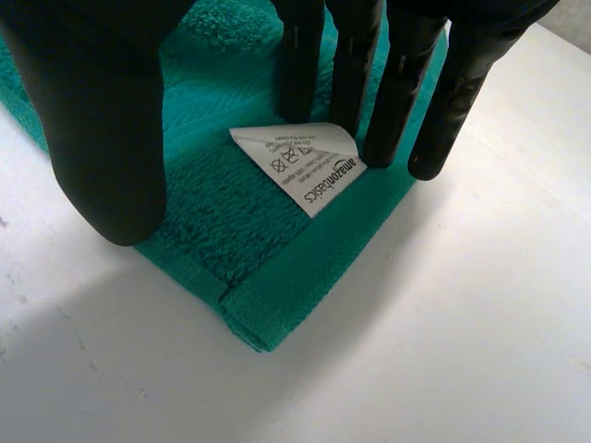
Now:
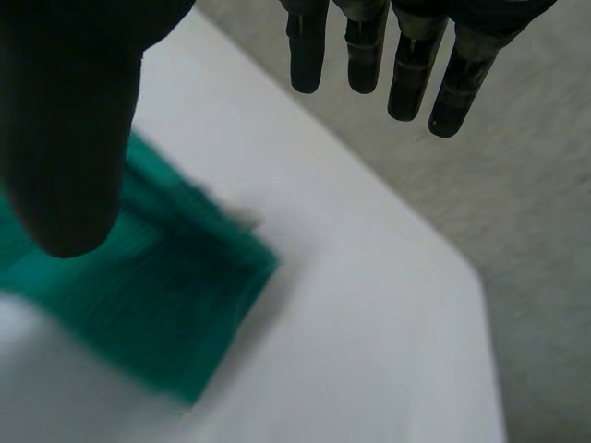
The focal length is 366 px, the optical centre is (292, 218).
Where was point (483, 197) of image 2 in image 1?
out of view
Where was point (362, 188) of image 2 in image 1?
out of view
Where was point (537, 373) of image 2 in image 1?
out of view
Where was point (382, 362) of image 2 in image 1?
out of view
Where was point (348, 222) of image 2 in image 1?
out of view
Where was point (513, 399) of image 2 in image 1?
out of view
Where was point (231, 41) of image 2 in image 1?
out of view
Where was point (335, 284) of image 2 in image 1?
out of view
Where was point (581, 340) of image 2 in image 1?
out of view
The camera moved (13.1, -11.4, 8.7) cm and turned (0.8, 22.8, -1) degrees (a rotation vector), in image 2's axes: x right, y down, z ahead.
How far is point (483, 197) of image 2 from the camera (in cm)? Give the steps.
Match in image 1: out of view, so can't triangulate
Depth by eye ≈ 58.0 cm
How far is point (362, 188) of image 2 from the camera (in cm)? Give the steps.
Match in image 1: out of view, so can't triangulate
Depth by eye ≈ 55.5 cm
